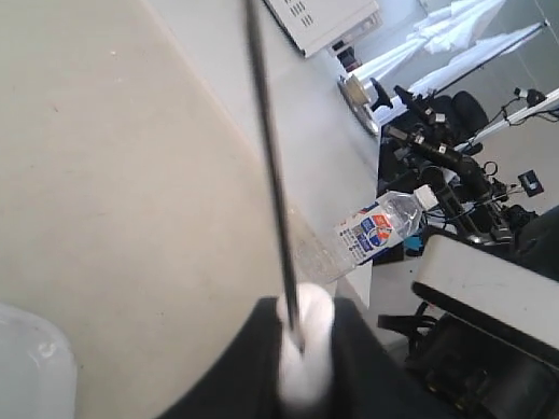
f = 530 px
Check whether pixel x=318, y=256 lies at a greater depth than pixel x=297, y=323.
Yes.
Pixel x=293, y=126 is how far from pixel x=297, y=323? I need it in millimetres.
988 millimeters.
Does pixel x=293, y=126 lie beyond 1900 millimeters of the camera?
No.
